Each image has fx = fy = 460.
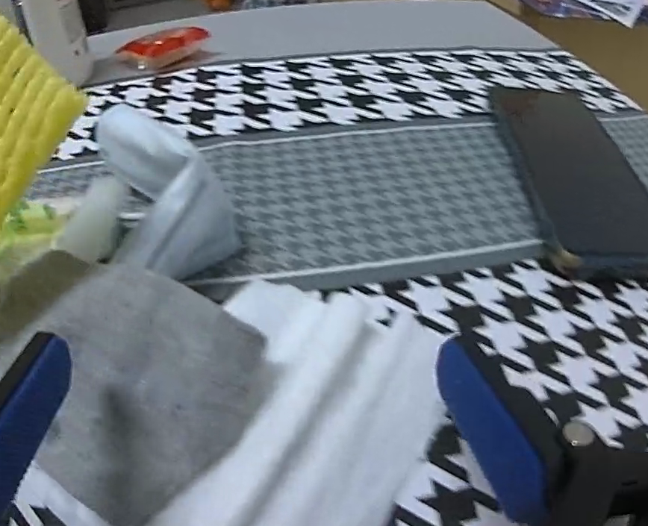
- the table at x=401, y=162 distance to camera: 240 millimeters
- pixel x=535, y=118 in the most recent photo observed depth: 250 millimeters
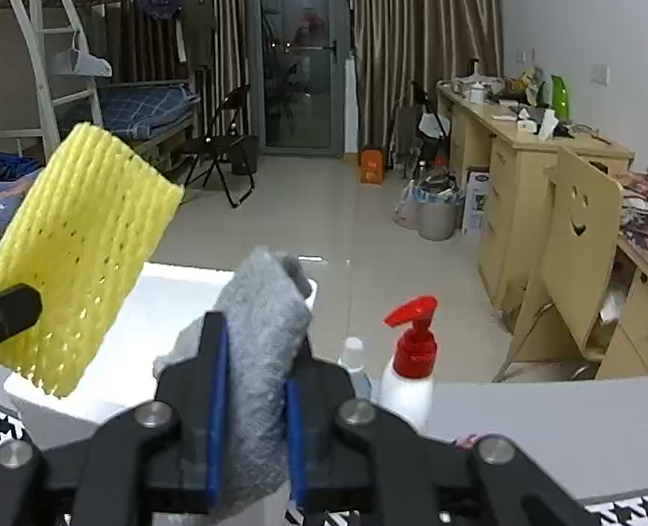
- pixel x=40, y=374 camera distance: 162 millimeters
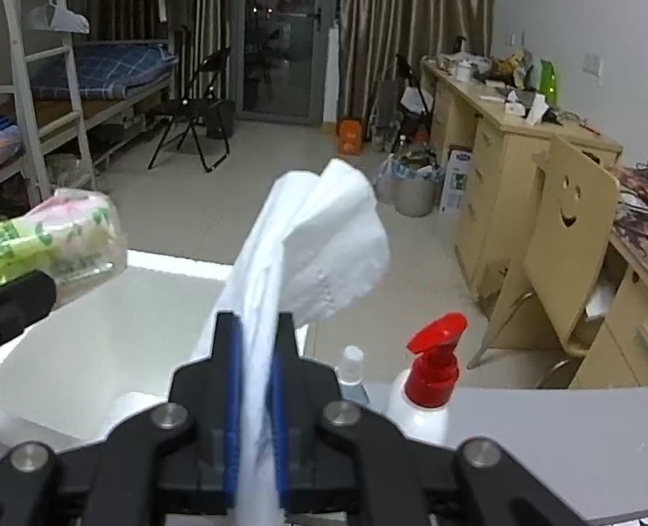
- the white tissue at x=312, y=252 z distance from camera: 139 millimeters
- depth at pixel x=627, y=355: 759 millimeters
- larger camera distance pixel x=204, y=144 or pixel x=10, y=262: pixel x=204, y=144
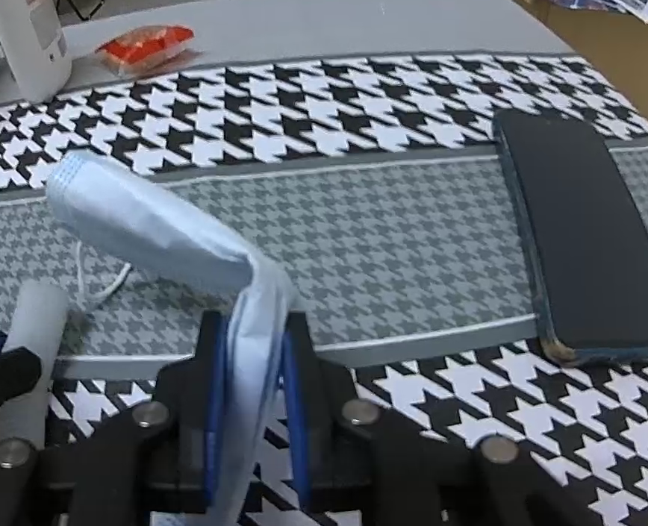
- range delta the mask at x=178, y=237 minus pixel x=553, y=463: -27 millimeters
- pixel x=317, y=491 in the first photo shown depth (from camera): 121 millimeters
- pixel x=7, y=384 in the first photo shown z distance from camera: 77 millimeters
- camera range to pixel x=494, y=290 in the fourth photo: 192 millimeters
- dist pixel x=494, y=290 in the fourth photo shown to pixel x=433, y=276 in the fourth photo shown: 28 millimeters
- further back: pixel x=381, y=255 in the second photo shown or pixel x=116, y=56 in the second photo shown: pixel x=116, y=56 in the second photo shown
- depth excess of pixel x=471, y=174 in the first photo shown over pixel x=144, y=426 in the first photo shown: 112 millimeters
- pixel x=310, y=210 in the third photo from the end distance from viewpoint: 2848 millimeters
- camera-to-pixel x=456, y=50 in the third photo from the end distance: 3233 millimeters
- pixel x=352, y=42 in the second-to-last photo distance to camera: 3207 millimeters
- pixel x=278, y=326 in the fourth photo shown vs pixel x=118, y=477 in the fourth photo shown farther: pixel x=278, y=326 in the fourth photo shown
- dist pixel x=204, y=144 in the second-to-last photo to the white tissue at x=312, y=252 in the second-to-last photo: 3238 millimeters
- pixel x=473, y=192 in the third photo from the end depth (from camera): 2410 millimeters
